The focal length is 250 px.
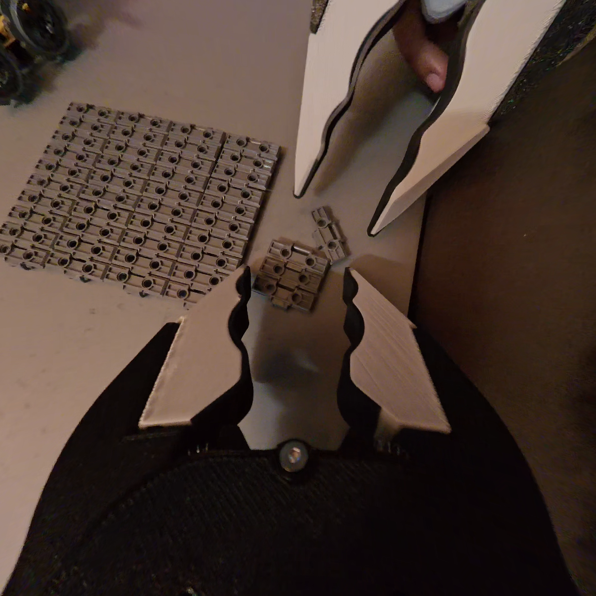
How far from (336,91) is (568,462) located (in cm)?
18.2

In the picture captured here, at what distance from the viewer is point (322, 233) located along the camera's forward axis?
0.160 meters

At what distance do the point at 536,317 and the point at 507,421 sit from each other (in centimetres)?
5.1

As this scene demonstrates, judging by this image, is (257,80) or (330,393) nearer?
(330,393)

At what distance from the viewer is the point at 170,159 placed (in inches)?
6.66

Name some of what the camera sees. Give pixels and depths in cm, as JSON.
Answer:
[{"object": "single loose link", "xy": [329, 237], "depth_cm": 15.9}]

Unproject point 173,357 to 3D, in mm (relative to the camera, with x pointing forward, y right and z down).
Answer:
(79, -40, 19)

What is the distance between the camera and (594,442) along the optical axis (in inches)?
3.76

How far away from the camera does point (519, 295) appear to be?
12.4 cm

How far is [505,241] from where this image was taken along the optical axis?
0.441 feet

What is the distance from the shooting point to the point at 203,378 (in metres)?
0.073

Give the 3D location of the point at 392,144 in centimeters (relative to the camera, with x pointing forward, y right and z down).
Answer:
(17.7, 6.7, -10.9)

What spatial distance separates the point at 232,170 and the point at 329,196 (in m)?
0.067

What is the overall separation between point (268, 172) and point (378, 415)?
15.7 centimetres

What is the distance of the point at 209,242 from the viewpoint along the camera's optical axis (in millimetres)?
156

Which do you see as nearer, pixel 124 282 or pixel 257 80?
pixel 124 282

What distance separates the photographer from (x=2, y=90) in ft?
0.566

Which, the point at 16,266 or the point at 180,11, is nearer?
the point at 16,266
